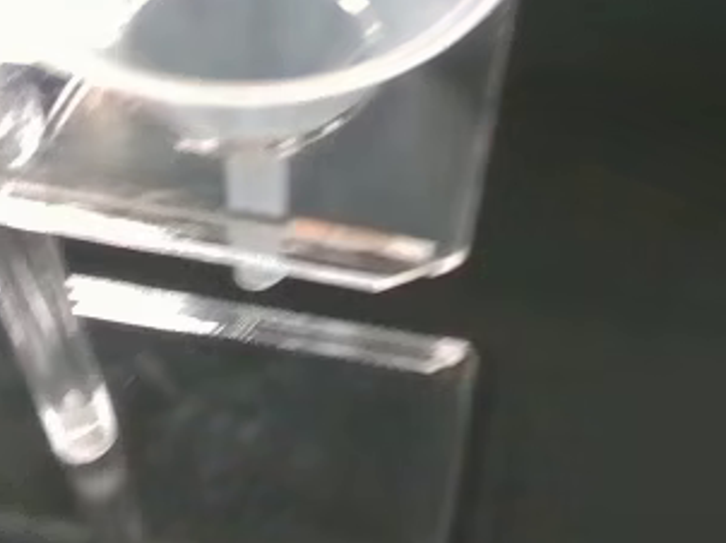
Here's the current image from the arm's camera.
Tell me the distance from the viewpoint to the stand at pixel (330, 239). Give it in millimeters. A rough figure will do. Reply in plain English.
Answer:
Around 232 mm.
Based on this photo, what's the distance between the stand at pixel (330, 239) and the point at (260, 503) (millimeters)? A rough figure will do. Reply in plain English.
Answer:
Roughly 177 mm.
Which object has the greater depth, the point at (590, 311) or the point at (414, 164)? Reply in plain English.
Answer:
Looks like the point at (590, 311).
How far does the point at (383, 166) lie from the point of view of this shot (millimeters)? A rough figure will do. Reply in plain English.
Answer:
Maybe 237 mm.
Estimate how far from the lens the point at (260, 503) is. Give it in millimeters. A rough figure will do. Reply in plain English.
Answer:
Approximately 395 mm.
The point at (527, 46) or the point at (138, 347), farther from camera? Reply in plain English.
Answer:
I think the point at (527, 46).
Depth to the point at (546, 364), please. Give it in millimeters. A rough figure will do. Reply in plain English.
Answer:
419 mm from the camera.
